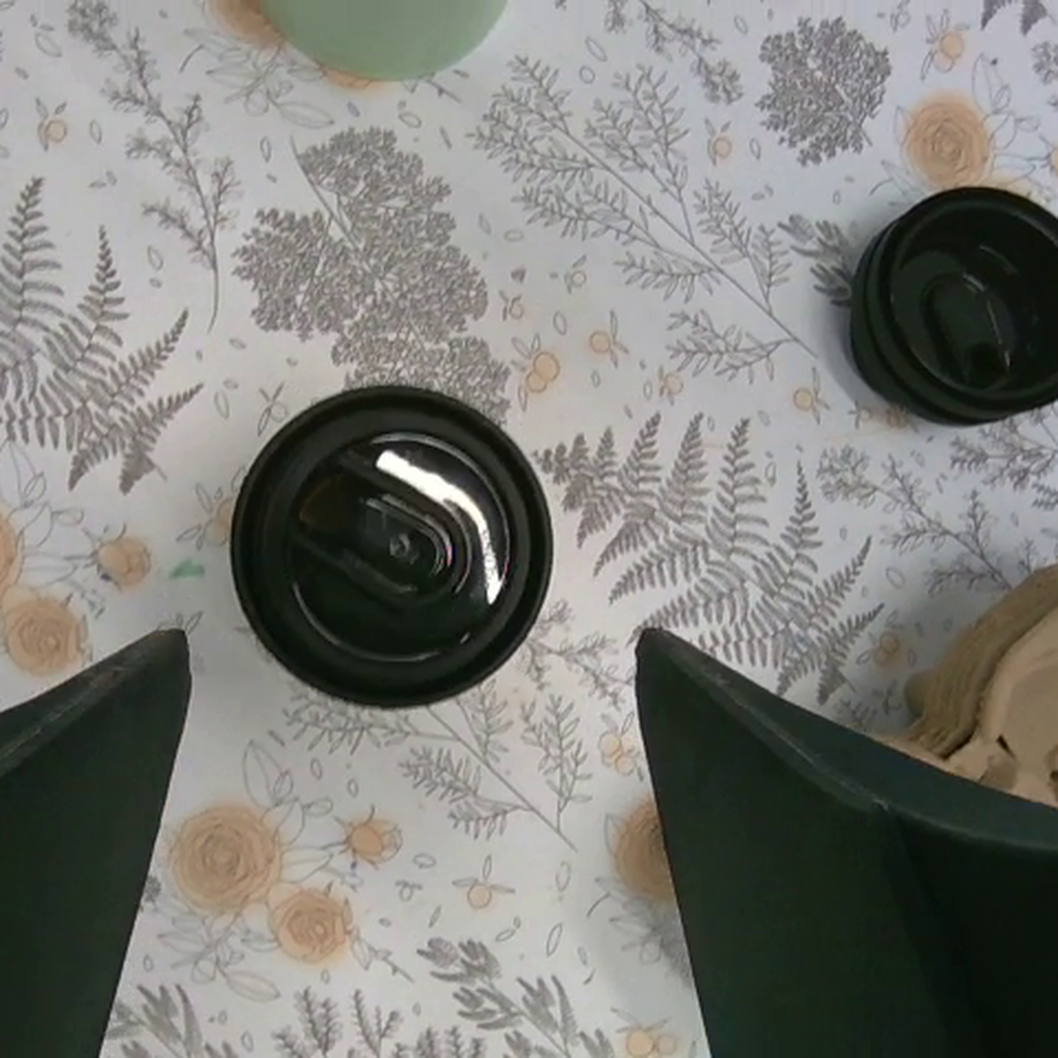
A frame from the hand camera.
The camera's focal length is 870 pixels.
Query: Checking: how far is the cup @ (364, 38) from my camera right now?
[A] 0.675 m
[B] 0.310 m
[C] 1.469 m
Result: [B]
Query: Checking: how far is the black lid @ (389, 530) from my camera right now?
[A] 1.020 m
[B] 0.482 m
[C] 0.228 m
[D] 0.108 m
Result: [C]
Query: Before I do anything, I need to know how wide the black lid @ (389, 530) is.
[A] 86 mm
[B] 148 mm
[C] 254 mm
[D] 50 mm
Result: [A]
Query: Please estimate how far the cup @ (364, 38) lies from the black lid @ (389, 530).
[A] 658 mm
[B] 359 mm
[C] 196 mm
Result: [C]
